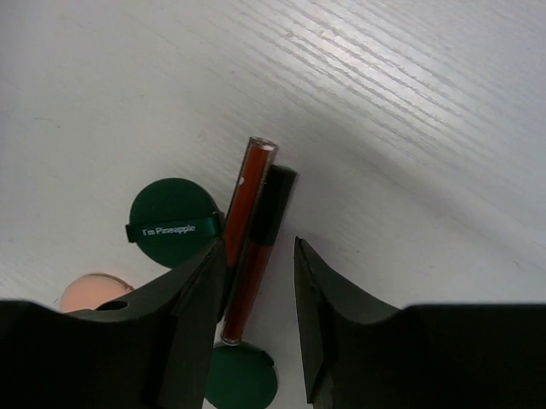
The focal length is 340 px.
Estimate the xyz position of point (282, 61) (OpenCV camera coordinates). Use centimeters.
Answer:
(0.4, -6.7, 15.1)

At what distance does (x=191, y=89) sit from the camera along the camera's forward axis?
0.534 feet

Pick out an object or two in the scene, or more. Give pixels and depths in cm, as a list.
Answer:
- black-and-red sticks (248, 201): 16.2 cm
- table (385, 128): 15.1 cm

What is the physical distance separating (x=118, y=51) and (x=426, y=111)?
150 millimetres

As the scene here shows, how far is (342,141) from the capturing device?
156mm

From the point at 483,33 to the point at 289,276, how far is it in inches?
5.49

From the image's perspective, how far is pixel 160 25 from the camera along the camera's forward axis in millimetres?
157

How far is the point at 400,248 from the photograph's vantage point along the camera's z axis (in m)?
0.164

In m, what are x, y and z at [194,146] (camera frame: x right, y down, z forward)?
(-0.040, -0.032, 0.170)

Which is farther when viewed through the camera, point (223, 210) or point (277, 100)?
point (223, 210)

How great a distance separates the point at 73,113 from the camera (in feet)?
0.585

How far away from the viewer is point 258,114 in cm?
16.0

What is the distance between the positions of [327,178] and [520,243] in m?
0.094

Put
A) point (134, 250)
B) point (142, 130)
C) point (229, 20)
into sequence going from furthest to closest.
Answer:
point (134, 250), point (142, 130), point (229, 20)

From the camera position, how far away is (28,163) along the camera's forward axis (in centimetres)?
19.2

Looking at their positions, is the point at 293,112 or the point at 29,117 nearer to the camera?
the point at 293,112

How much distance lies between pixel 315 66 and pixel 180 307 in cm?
11.9

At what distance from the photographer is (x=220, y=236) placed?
6.88 inches
